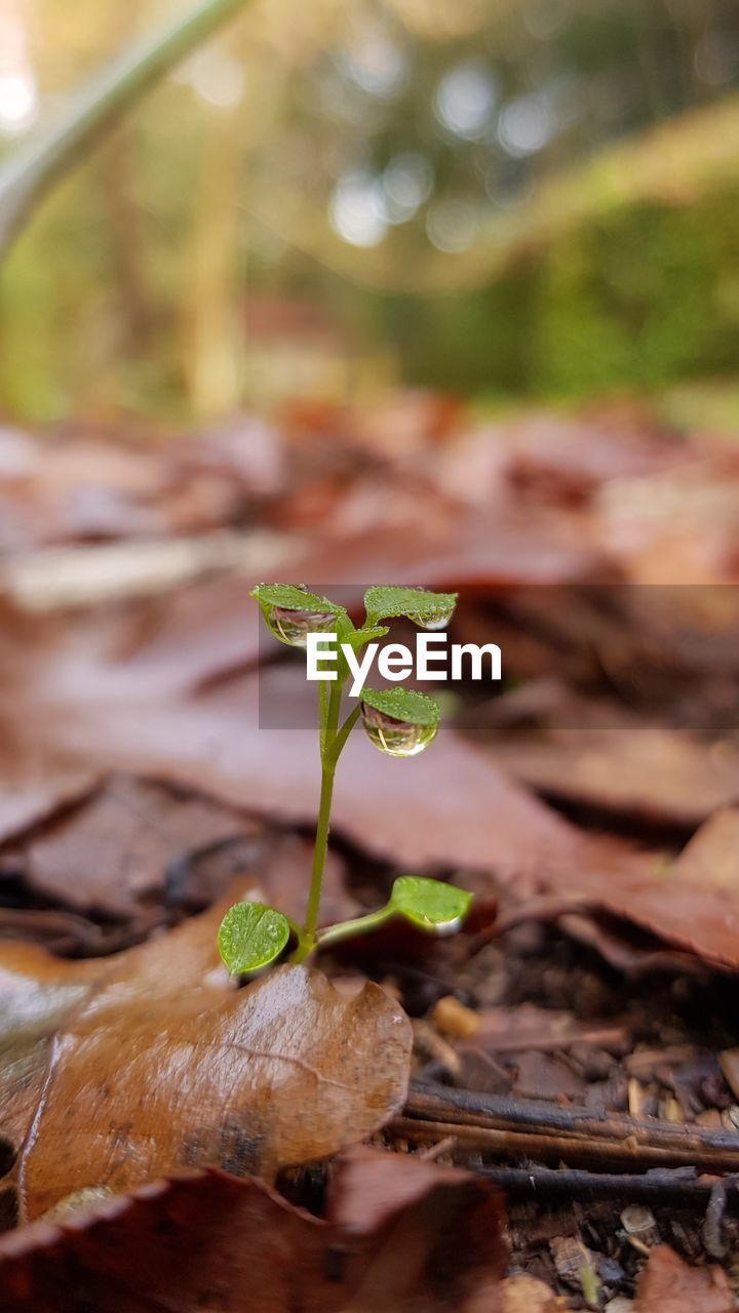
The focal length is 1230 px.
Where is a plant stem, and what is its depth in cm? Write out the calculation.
Location: (323, 812)
Edge pixels: (303, 960), (340, 679)
Apparent size = √((340 - 303)² + (960 - 679)²) = 283 px
Physical size ≈ 3.0 cm
Depth = focal length · physical size / apparent size = 1230 · 3.0 / 283 = 13.0 cm
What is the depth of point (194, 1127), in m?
0.121
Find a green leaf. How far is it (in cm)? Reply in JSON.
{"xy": [410, 605], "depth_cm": 12.9}
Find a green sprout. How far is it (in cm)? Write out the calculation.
Location: (387, 731)
Edge pixels: (326, 944), (371, 590)
Apparent size = √((371 - 326)² + (944 - 590)²) = 357 px
Physical size ≈ 3.8 cm
Depth = focal length · physical size / apparent size = 1230 · 3.8 / 357 = 13.1 cm
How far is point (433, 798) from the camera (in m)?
0.191
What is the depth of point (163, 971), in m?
0.143
